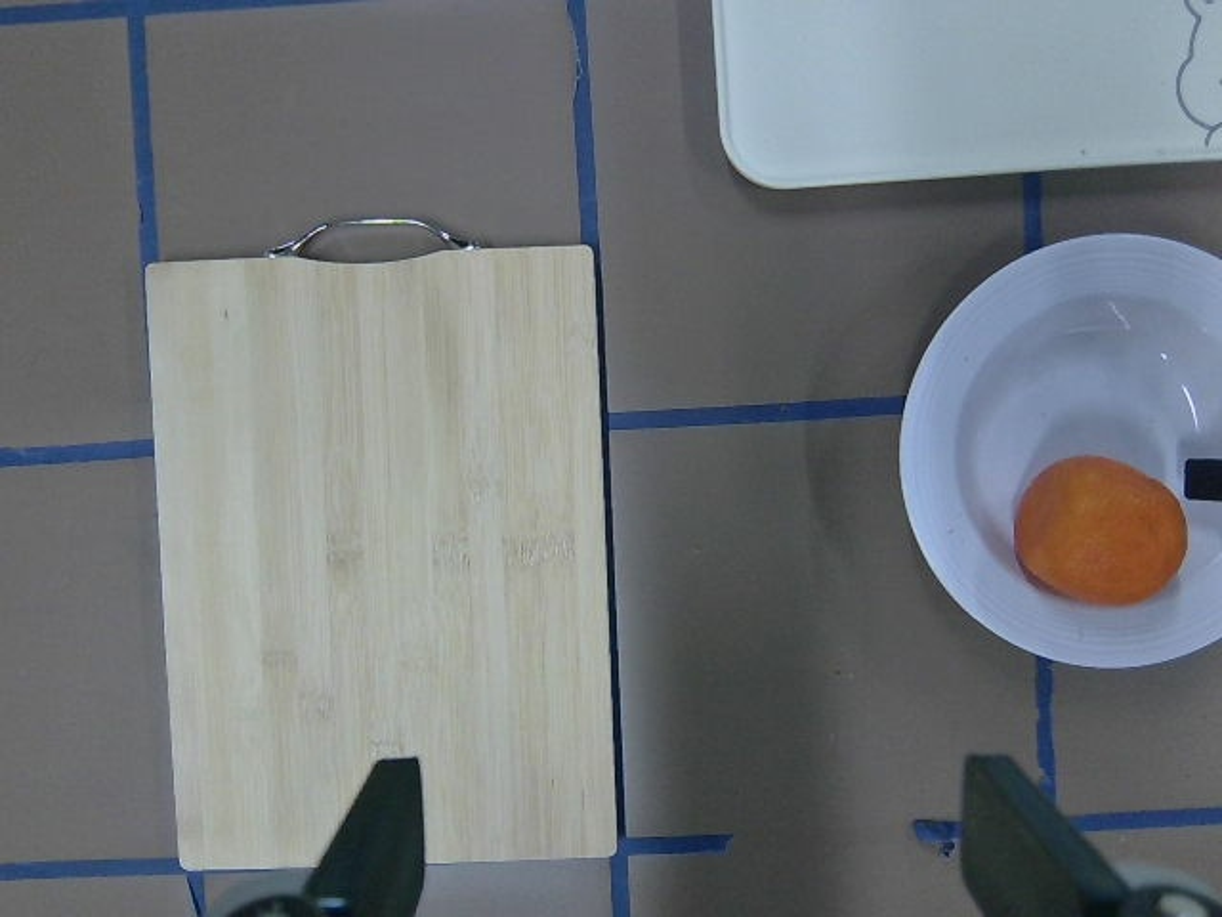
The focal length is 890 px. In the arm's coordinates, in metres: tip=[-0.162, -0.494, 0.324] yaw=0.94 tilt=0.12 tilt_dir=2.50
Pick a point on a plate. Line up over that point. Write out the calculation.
Plate: pixel (1083, 348)
Spot straight below the gripper: (644, 567)
Gap right in the picture ≈ 0.236 m
Gap up in the picture ≈ 0.114 m
Picture right, in the arm's axes = (cos(yaw), sin(yaw)) = (cos(0.94), sin(0.94)) = (0.590, 0.808)
Picture up, in the arm's axes = (-sin(yaw), cos(yaw)) = (-0.808, 0.590)
Move = gap right × picture right + gap up × picture up = 0.236 × (0.590, 0.808) + 0.114 × (-0.808, 0.590) = (0.047, 0.258) m
Target = tip + move = (-0.162, -0.494) + (0.047, 0.258) = (-0.115, -0.236) m
Length of the move = √(0.047² + 0.258²) = 0.262 m
Lined up before moving (within 0.02 m)? 0.262 ≥ 0.02, so no
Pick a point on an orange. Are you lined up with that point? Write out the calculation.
Orange: pixel (1100, 530)
Spot straight below the gripper: (644, 567)
Gap right in the picture ≈ 0.218 m
Gap up in the picture ≈ 0.020 m
Picture right, in the arm's axes = (cos(yaw), sin(yaw)) = (cos(0.94), sin(0.94)) = (0.590, 0.808)
Picture up, in the arm's axes = (-sin(yaw), cos(yaw)) = (-0.808, 0.590)
Move = gap right × picture right + gap up × picture up = 0.218 × (0.590, 0.808) + 0.020 × (-0.808, 0.590) = (0.112, 0.188) m
Target = tip + move = (-0.162, -0.494) + (0.112, 0.188) = (-0.050, -0.306) m
Length of the move = √(0.112² + 0.188²) = 0.219 m
Lined up (within 0.02 m)? 0.219 ≥ 0.02, so no
